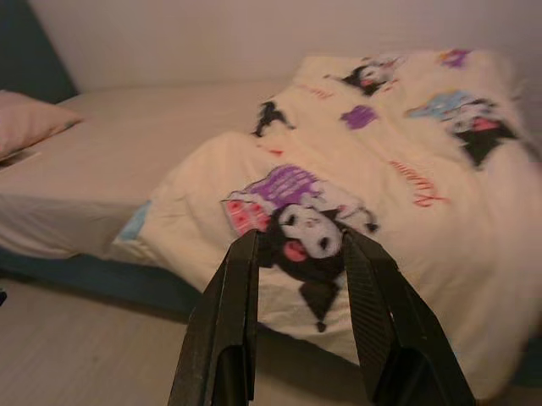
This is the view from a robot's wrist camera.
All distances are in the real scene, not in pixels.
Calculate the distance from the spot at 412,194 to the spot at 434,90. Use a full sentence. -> Measured point to point, the spot at 412,194 and the spot at 434,90 are 0.435 m apart.
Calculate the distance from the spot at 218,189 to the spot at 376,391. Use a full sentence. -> Measured point to point, the spot at 218,189 and the spot at 376,391 are 0.574 m apart.
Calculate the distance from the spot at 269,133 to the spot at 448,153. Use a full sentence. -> Measured point to point, the spot at 269,133 and the spot at 448,153 are 0.381 m apart.
